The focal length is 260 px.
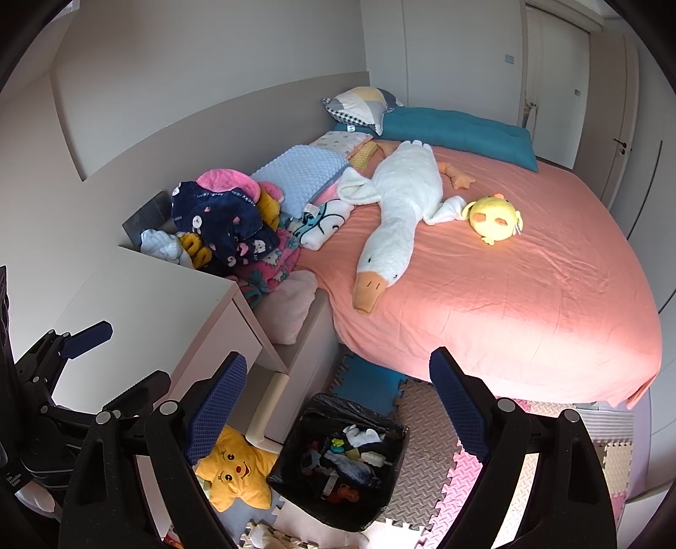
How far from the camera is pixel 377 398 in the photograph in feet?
3.07

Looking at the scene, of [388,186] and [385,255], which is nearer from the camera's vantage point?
[385,255]

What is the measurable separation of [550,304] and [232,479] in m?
1.18

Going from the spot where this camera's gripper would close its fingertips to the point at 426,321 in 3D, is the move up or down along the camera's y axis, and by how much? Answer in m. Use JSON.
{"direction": "down", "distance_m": 0.067}

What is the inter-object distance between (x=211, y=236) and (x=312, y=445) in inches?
29.74

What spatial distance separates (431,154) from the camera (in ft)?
3.15

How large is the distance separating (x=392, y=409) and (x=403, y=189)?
2.619 ft

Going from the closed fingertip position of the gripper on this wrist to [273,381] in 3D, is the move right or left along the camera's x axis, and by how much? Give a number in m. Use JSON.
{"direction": "left", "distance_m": 0.154}

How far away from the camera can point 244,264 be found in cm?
61.9

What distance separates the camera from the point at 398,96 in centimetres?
207.1

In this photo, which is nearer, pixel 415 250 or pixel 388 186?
pixel 415 250

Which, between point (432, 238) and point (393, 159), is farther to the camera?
point (393, 159)

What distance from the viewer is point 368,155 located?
4.150 ft

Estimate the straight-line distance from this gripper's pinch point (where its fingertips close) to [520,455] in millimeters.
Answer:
97

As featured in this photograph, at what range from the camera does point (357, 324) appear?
2.617 feet

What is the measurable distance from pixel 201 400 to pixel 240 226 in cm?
55.2

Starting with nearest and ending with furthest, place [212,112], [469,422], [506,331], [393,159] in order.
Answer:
[469,422], [506,331], [212,112], [393,159]

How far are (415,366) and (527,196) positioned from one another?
99.1cm

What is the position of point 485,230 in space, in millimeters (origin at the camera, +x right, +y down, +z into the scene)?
(509, -185, 779)

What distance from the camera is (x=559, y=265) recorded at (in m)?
0.68

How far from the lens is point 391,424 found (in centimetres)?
67.9

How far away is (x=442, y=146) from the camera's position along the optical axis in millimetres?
1386

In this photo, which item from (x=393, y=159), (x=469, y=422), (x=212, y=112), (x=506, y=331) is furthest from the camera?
(x=393, y=159)

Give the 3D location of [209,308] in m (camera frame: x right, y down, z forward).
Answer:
(-0.183, 0.035, 0.340)

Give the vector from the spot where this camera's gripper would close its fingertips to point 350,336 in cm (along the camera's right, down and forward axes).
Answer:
(4.2, 14.1, 73.2)

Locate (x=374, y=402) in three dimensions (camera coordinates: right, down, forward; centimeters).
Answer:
(14.4, 45.9, 92.6)

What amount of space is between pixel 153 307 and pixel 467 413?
446 millimetres
